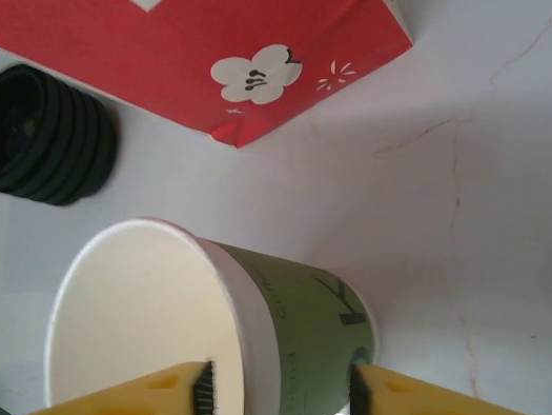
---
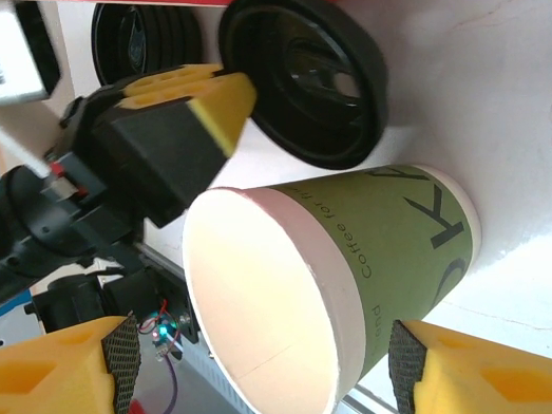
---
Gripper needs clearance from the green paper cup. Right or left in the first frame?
Right.
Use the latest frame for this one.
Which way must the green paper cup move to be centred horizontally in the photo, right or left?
Left.
